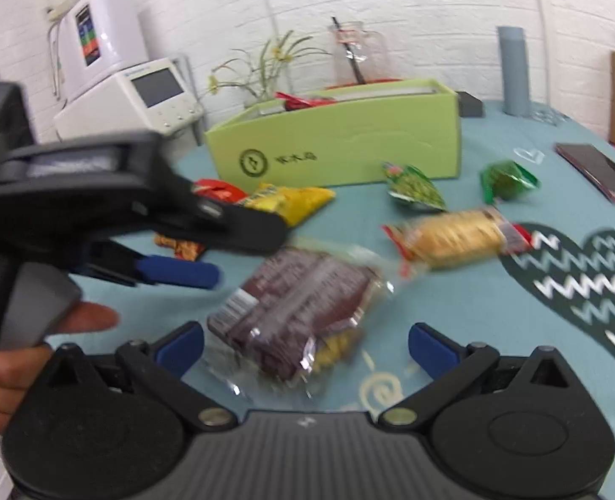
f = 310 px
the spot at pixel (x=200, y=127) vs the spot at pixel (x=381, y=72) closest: the spot at pixel (x=381, y=72)
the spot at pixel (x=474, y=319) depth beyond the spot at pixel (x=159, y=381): 10.0 cm
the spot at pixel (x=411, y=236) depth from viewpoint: 20.9 cm
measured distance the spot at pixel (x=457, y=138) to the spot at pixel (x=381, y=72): 43.4 cm
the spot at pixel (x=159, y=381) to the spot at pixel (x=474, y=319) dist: 16.7 cm
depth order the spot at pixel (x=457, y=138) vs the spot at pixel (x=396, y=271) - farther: the spot at pixel (x=457, y=138)
